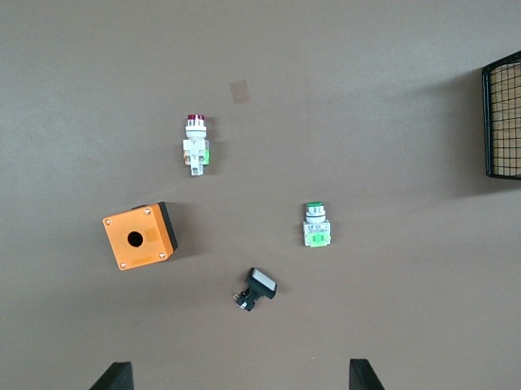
How far would the fingers have to move in a straight line to touch the green-capped switch at (317,227)?
a) 0.577 meters
b) 0.386 meters
c) 0.864 meters
b
